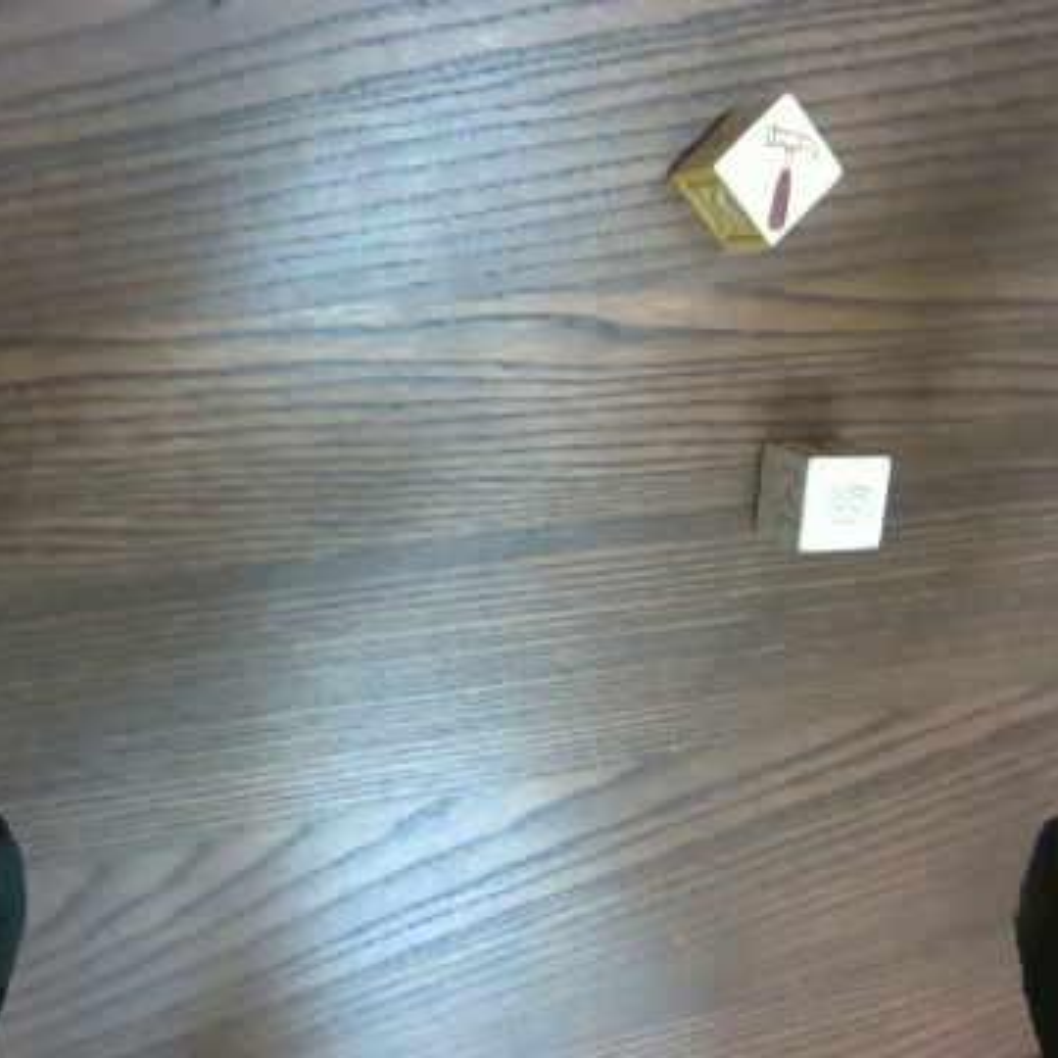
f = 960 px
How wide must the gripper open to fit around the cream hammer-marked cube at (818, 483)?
4.1 centimetres
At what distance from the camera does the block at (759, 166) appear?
26.5 centimetres
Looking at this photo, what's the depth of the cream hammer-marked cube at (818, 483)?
29.7 centimetres
